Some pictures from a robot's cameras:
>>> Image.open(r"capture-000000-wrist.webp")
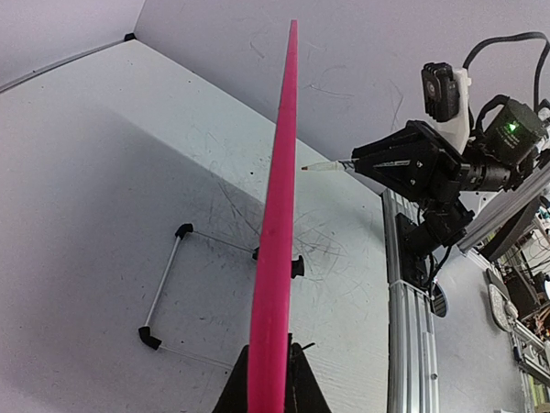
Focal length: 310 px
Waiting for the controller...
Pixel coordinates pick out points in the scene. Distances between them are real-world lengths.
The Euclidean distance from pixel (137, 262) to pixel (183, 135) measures 9.7 in.
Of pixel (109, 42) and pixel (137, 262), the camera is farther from pixel (109, 42).
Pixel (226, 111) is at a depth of 23.7 in.
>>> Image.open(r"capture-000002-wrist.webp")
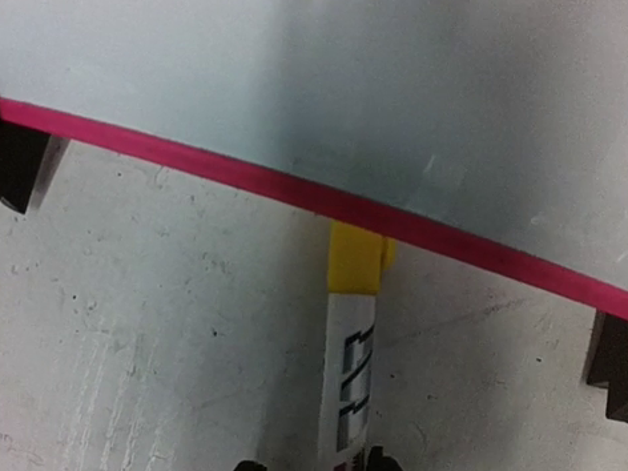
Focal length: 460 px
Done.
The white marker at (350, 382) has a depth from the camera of 3.6 in.
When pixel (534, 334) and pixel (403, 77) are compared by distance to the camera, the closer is pixel (403, 77).
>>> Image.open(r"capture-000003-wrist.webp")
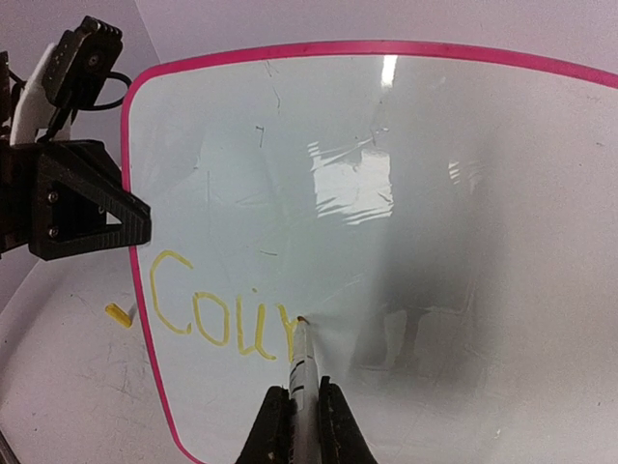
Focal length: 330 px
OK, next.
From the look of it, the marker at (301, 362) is 4.2 in from the camera.
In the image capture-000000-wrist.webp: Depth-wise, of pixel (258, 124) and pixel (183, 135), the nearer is pixel (183, 135).
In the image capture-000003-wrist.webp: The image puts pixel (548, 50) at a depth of 13.5 in.
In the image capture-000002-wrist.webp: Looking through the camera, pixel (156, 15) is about 2.5 in away.
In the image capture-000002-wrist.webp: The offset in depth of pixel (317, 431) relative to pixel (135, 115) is 0.8 in.
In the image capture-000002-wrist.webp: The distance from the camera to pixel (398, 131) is 2.6 in.
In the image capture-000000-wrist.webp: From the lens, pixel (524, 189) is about 24.6 in away.
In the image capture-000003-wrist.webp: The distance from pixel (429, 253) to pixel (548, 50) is 18.6 in.
